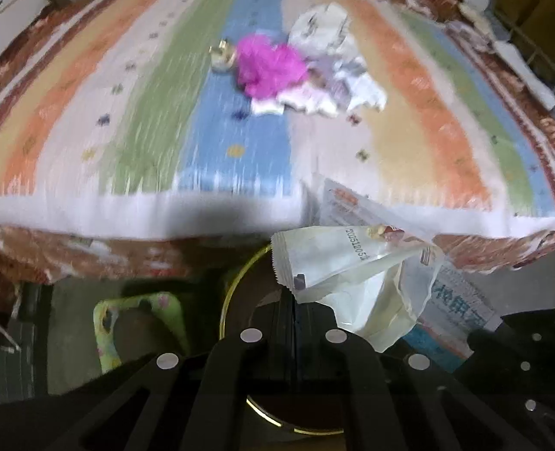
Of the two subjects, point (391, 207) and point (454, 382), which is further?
point (391, 207)

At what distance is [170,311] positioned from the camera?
49.0 centimetres

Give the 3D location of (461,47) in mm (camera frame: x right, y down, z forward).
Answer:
(641, -632, 608)

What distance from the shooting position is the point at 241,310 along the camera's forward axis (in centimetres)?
27.4

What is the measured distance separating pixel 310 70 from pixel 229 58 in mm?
121

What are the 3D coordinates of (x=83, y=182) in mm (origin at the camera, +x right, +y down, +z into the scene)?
(-230, -49, 248)

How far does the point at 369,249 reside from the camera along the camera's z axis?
0.11 m

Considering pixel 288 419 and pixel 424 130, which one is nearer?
pixel 288 419

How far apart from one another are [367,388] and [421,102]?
0.47 metres

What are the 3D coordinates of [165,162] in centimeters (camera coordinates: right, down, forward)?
(-12.2, -6.7, 26.3)

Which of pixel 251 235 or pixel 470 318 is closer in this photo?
pixel 470 318

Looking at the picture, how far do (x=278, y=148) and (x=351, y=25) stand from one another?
467mm

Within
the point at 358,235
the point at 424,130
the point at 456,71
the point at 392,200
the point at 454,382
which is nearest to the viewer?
the point at 454,382

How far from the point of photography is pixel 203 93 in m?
0.31

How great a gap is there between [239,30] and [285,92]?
242 mm

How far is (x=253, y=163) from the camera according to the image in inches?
10.76

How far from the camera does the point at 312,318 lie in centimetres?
8.7

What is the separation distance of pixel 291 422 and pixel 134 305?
1.309 ft

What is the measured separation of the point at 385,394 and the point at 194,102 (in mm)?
350

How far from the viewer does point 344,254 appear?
0.11 meters

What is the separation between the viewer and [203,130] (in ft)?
0.94

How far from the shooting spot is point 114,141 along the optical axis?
268 mm

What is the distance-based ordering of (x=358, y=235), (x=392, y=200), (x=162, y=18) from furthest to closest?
(x=162, y=18) → (x=392, y=200) → (x=358, y=235)
